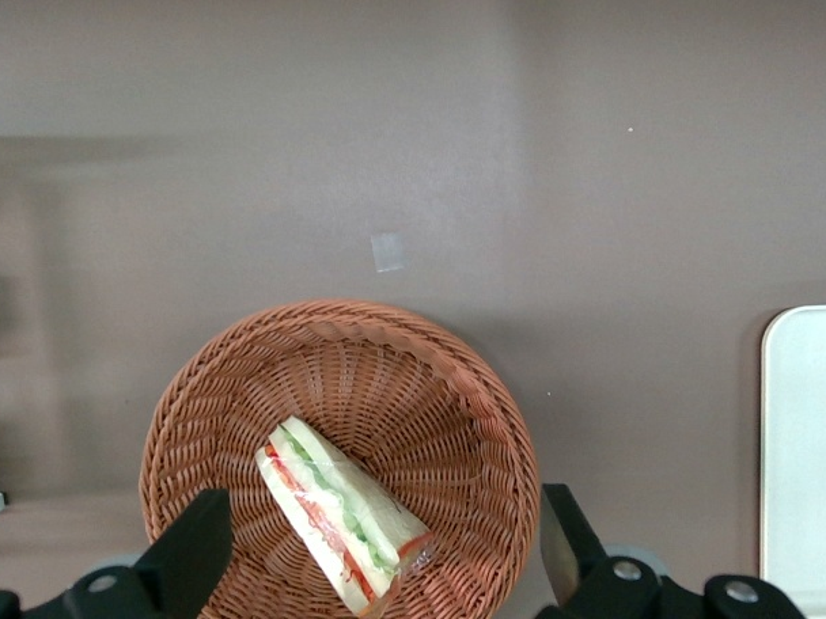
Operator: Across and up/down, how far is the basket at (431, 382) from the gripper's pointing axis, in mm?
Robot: 22 to the right, then 57 down
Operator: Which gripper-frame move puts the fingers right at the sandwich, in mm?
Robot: 43 to the left, then 119 down, then 173 forward
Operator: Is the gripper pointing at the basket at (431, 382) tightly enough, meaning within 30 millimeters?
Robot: No.
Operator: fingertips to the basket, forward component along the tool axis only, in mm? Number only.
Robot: 259
